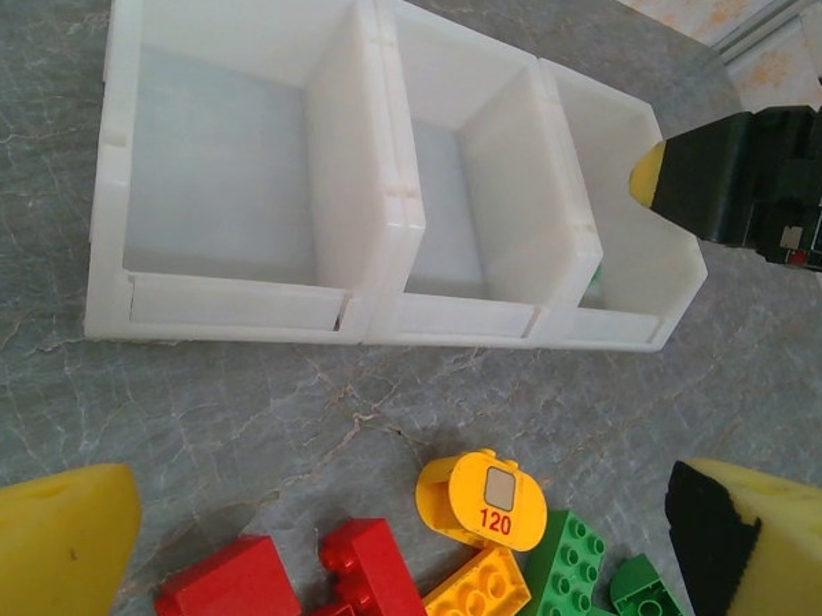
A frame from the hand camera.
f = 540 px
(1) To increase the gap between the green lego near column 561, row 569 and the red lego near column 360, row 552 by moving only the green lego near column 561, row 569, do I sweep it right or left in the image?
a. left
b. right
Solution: b.
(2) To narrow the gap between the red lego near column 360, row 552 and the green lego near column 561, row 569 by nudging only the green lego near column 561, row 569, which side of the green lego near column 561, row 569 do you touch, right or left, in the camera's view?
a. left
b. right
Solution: b.
